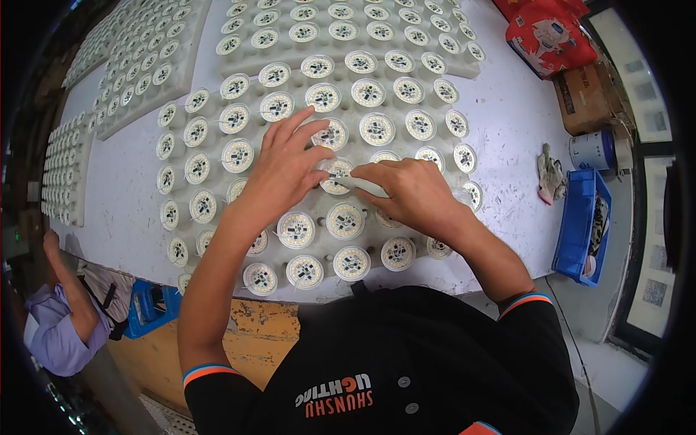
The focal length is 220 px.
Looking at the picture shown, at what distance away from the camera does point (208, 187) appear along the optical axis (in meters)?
0.34

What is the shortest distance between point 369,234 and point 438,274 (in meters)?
0.18

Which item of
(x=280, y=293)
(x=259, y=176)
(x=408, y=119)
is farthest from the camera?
(x=280, y=293)

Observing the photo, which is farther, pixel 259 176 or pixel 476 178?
pixel 476 178

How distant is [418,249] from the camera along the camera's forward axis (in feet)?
1.23

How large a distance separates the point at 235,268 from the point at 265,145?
0.501 feet

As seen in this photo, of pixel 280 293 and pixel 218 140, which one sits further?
pixel 280 293

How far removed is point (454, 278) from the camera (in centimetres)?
42.1

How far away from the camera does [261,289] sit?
0.32 metres

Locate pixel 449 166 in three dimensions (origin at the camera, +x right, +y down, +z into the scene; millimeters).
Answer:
(194, -94, 370)

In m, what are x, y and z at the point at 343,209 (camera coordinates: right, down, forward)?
(0.000, -0.011, 0.318)

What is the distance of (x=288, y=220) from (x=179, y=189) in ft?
0.78

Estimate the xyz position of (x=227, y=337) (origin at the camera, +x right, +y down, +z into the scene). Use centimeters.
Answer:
(-76.5, 79.8, 116.8)

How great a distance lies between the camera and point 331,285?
40.0 centimetres

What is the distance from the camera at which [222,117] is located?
0.30m

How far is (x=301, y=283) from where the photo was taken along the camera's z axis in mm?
320

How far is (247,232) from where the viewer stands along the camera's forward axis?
0.23 m

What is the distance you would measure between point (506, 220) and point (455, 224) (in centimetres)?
33.8

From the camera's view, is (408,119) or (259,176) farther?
(408,119)

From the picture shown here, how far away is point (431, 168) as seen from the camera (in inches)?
9.15

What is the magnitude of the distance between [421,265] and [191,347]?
41.1 centimetres

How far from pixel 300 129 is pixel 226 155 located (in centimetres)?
13.9

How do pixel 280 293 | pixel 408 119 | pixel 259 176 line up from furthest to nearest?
pixel 280 293
pixel 408 119
pixel 259 176
